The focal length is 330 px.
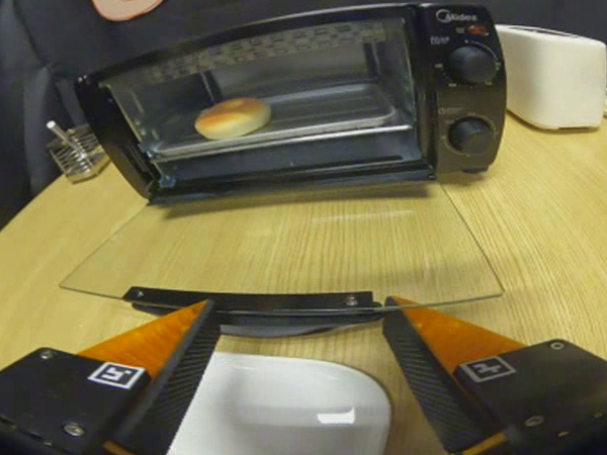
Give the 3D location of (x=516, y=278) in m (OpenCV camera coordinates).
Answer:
(0.153, 0.048, 0.196)

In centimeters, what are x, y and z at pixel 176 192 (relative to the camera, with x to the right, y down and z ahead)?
(-13.7, -4.0, 33.1)

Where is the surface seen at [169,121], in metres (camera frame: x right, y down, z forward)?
(-0.167, -0.146, 0.358)

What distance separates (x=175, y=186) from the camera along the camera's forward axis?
0.34 metres

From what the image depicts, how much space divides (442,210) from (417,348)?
19.0cm

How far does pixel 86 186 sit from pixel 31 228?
0.14 m

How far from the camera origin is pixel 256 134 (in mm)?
307

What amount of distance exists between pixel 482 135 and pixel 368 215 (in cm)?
12.7

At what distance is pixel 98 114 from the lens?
265 millimetres

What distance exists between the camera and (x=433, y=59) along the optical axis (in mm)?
198

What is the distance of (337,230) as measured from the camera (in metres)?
0.28

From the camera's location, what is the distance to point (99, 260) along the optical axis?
0.30 meters

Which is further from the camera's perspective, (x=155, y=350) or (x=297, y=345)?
(x=297, y=345)

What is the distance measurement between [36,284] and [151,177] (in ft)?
0.74

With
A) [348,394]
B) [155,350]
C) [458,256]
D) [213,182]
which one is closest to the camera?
[155,350]

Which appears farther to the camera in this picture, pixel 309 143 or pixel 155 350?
pixel 309 143

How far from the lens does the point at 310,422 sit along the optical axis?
15.2 cm

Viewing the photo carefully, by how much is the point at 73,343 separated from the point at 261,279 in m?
0.20

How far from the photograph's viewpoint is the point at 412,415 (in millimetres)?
145

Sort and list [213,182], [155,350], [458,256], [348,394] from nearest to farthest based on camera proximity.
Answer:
[155,350]
[348,394]
[458,256]
[213,182]

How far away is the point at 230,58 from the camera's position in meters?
0.26

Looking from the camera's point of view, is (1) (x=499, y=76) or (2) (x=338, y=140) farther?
(2) (x=338, y=140)

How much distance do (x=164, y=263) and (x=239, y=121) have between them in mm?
180
